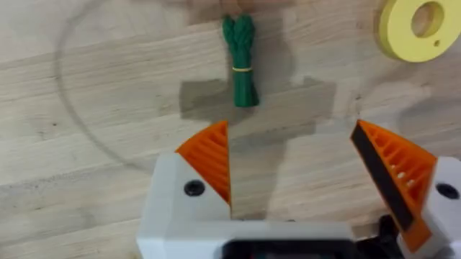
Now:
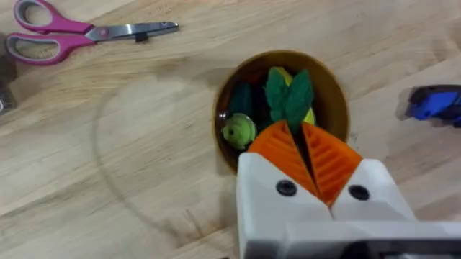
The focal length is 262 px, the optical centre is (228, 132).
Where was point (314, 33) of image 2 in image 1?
out of view
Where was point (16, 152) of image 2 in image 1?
out of view
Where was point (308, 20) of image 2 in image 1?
out of view
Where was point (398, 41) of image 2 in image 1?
out of view
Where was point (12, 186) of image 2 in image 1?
out of view
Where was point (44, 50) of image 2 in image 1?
out of view
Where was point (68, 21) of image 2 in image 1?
out of view
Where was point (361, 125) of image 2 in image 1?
out of view
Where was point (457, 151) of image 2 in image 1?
out of view
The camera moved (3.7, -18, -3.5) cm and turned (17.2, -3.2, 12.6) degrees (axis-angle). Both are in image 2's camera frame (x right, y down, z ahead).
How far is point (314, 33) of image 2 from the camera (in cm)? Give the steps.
Match in image 1: out of view, so can't triangulate
Estimated depth ≈ 36.6 cm
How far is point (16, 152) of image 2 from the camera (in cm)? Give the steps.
Match in image 1: out of view, so can't triangulate
Estimated depth ≈ 34.0 cm
